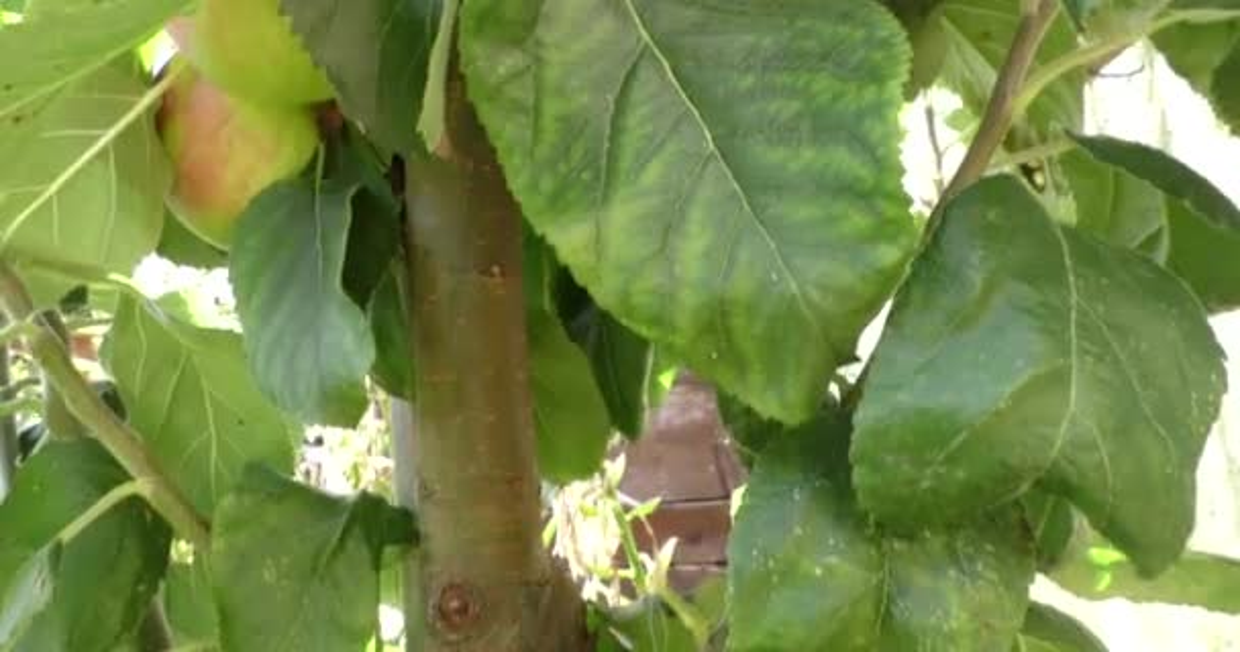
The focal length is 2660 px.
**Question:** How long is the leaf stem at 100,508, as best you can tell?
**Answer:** 1.0 inches

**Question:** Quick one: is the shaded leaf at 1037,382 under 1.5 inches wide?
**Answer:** No

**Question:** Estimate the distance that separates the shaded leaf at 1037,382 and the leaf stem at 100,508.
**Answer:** 10.3 inches

